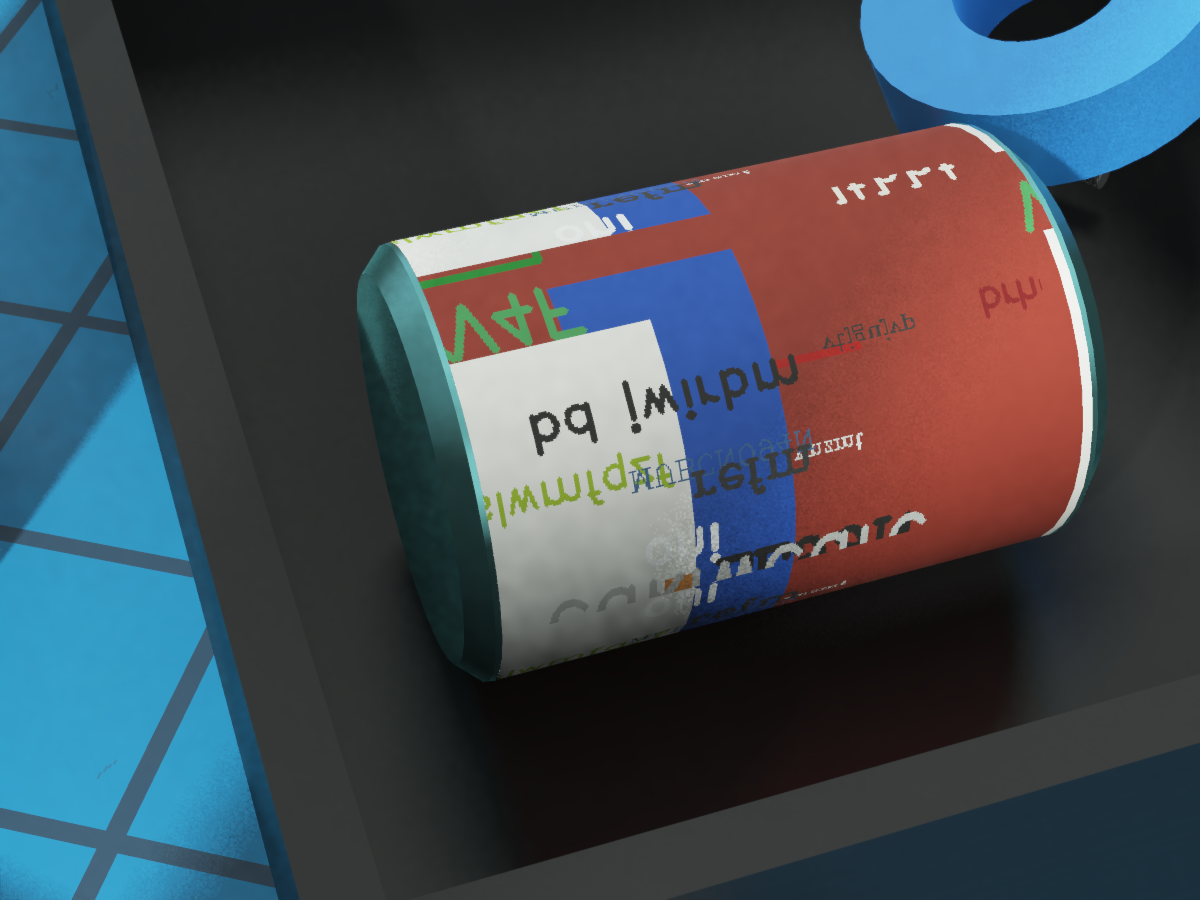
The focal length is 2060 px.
less depth (the can seen at (729, 393) vs pixel (876, 96)) = can seen at (729, 393)
viewer distance to pixel (882, 565) (millimeters) = 340
camera-to-pixel (52, 354) distance (millimeters) = 418
